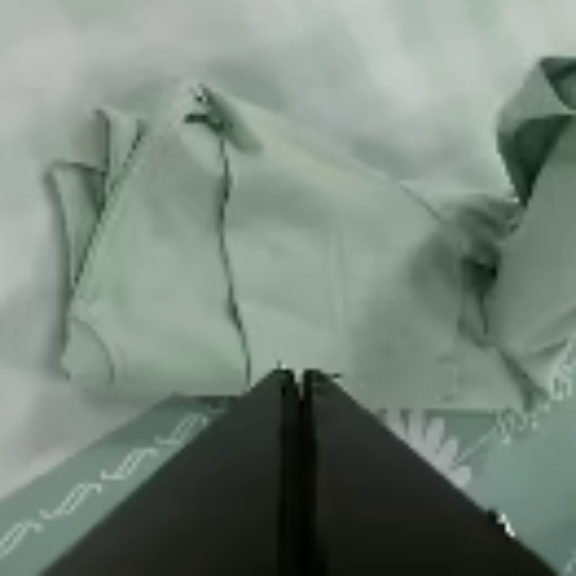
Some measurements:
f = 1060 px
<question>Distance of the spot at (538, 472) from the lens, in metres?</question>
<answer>0.710 metres</answer>
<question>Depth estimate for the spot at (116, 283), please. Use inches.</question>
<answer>21.2 inches</answer>
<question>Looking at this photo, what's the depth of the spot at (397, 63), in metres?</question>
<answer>0.686 metres</answer>
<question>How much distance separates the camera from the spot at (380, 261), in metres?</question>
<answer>0.649 metres</answer>
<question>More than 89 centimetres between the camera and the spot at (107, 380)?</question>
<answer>no</answer>
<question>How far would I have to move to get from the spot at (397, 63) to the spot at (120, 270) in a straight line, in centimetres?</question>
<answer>25.4 centimetres</answer>
